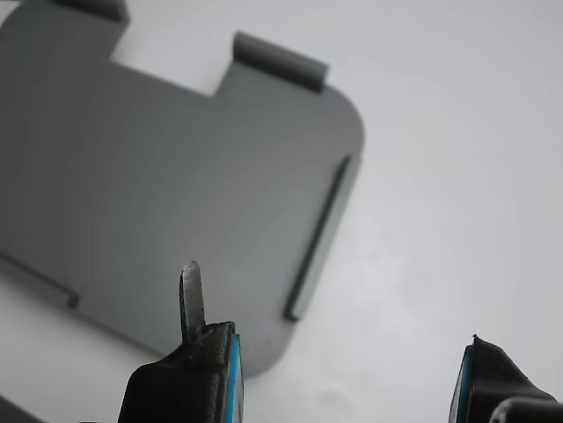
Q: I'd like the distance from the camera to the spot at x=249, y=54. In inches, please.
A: 12.6 in.
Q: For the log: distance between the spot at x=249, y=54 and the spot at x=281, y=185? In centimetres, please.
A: 7.6 cm.
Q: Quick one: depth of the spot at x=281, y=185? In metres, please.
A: 0.313 m.
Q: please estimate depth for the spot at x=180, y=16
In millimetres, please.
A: 386 mm.
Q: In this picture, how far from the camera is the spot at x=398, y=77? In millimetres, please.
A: 390 mm.
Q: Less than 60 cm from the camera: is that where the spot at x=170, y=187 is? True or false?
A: True.
